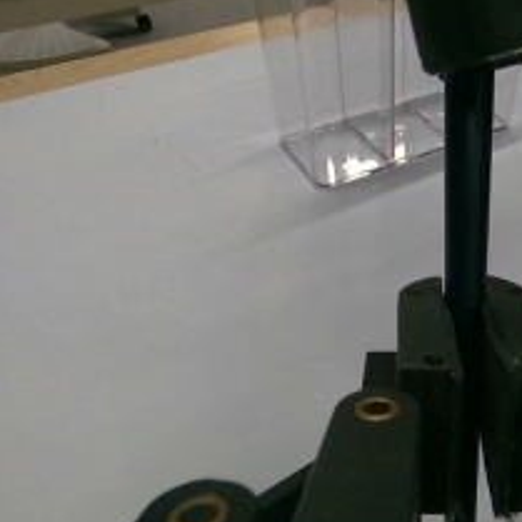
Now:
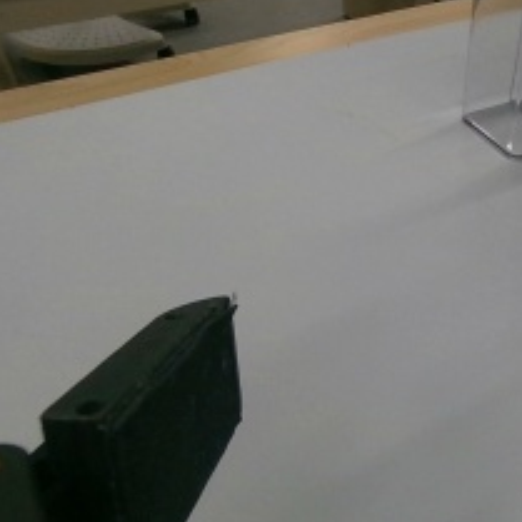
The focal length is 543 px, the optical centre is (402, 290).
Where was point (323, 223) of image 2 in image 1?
[71, 277]
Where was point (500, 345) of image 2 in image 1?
[220, 433]
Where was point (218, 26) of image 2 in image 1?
[170, 30]
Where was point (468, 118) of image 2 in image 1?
[285, 142]
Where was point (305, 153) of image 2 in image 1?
[86, 190]
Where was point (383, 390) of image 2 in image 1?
[53, 500]
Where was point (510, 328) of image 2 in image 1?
[241, 408]
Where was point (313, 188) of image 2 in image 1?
[78, 233]
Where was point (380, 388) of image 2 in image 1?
[50, 497]
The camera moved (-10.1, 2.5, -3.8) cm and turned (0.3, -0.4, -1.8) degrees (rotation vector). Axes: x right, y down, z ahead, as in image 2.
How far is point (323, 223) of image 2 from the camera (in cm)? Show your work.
Same point in image 1: (71, 277)
Lens distortion: small
Corrected for the turn = (71, 277) rotated by (-0.3, 0.4, 1.8) degrees = (77, 270)
Parallax in x = 77 - 323 = -246 px
Pixels from centre = 77 - 402 = -325 px
Depth = (focal length * move right - pixels from centre * move ahead) / parallax = (543 * (-10.1) - (-325) * (-3.8)) / (-246) = (-5484.3 - 1235) / (-246) = -6719.3 / (-246) = 27.3 cm
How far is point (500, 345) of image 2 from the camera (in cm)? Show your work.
Same point in image 1: (220, 433)
Lens distortion: small
Corrected for the turn = (220, 433) rotated by (-0.3, 0.4, 1.8) degrees = (220, 430)
Parallax in x = 220 - 500 = -280 px
Pixels from centre = 220 - 402 = -182 px
Depth = (focal length * move right - pixels from centre * move ahead) / parallax = (543 * (-10.1) - (-182) * (-3.8)) / (-280) = (-5484.3 - 691.6) / (-280) = -6175.9 / (-280) = 22.1 cm
